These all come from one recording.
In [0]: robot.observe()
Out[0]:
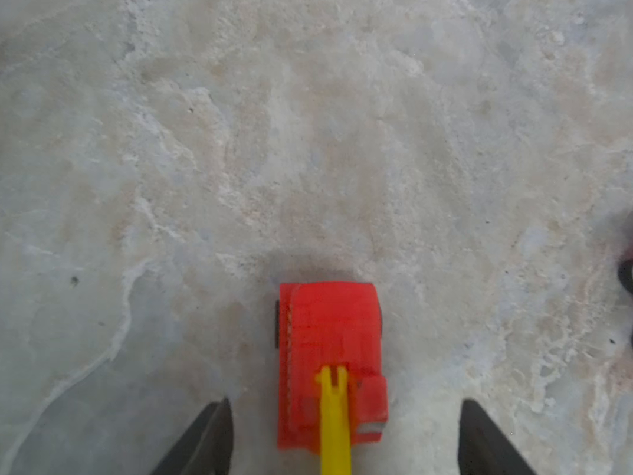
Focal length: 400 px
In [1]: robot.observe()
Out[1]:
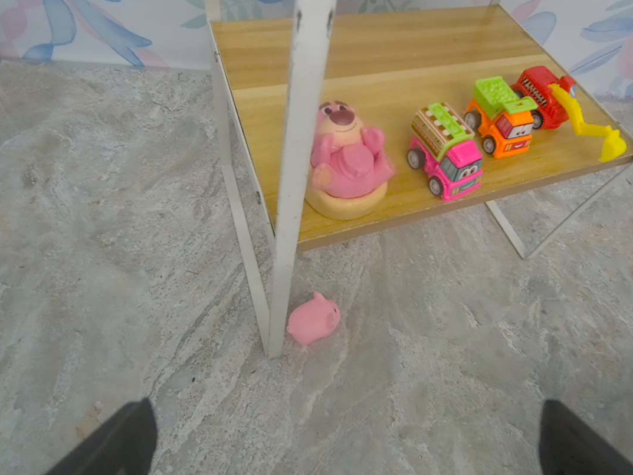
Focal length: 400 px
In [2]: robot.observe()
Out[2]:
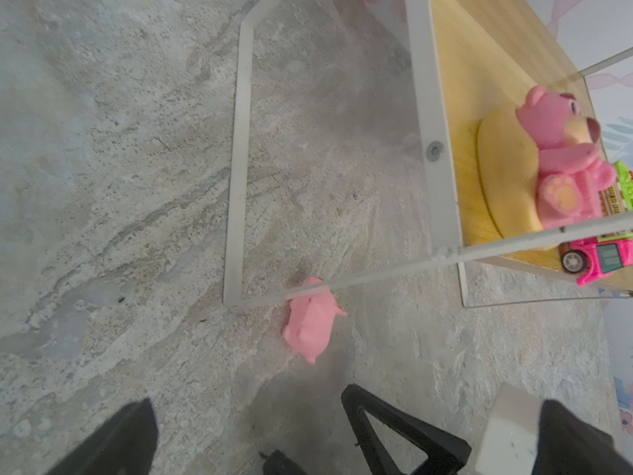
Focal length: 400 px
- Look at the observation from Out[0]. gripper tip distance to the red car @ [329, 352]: 1.5 centimetres.
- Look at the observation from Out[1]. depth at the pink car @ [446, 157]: 22.9 centimetres.
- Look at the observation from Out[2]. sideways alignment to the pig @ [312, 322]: 1.8 centimetres to the left.
